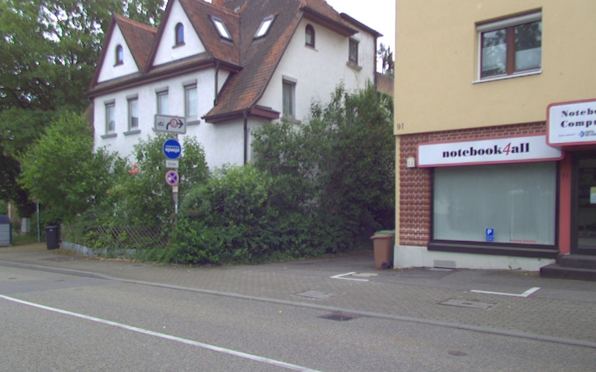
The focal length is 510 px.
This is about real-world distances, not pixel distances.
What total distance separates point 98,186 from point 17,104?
1453 centimetres

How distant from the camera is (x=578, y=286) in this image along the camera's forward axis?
10131 mm

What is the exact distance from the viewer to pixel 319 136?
1723cm

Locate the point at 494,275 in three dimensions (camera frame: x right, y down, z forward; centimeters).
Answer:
(458, 204, 1214)

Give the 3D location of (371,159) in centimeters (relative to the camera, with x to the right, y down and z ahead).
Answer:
(252, -91, 1803)

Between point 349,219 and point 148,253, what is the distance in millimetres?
7722

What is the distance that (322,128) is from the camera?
57.2ft

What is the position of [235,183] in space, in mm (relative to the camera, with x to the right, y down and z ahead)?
(-1785, -57, 14577)

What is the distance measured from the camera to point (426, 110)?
13271 millimetres

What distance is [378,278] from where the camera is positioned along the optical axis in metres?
12.9

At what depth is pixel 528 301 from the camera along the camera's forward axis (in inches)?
355

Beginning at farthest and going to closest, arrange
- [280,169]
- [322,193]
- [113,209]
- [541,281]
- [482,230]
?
[113,209] → [322,193] → [280,169] → [482,230] → [541,281]

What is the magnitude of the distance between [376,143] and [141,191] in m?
8.60

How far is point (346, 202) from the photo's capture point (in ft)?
64.8

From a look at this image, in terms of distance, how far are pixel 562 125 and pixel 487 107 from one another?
2063 millimetres

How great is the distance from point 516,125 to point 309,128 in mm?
9062

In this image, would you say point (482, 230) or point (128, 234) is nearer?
point (482, 230)

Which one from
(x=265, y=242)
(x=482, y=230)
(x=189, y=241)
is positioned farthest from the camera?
(x=265, y=242)

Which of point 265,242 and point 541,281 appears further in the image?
point 265,242

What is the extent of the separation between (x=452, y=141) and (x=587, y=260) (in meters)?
3.91

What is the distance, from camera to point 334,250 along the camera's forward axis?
18277mm

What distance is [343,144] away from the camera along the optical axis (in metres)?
19.8

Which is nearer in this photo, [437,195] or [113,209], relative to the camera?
[437,195]
